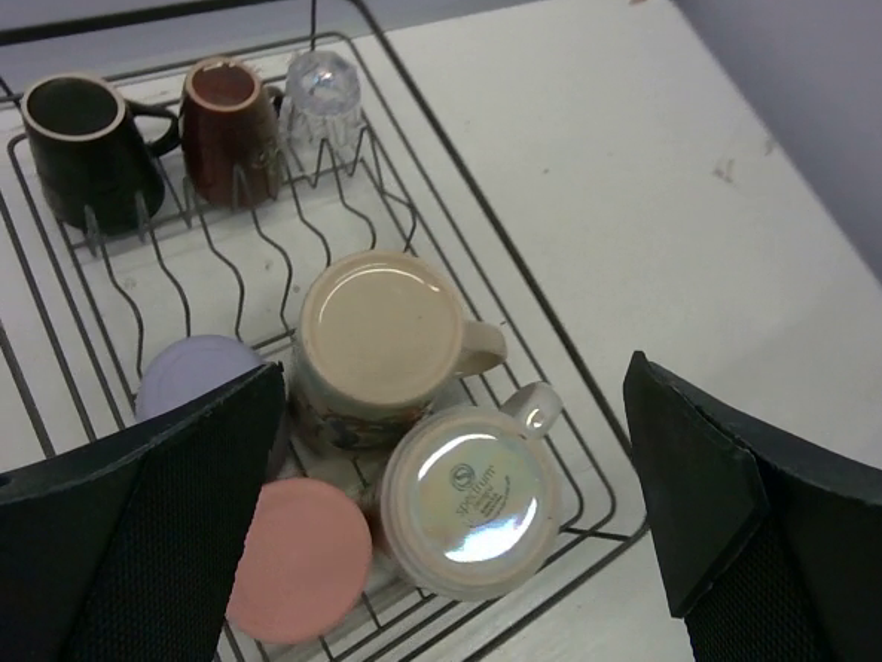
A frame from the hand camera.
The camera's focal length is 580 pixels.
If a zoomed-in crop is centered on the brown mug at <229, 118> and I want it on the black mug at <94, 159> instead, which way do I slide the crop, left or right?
left
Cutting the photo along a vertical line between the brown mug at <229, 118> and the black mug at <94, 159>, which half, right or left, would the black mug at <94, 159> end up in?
left
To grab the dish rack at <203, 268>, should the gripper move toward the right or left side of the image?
left
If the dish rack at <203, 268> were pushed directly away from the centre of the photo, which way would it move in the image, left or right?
left
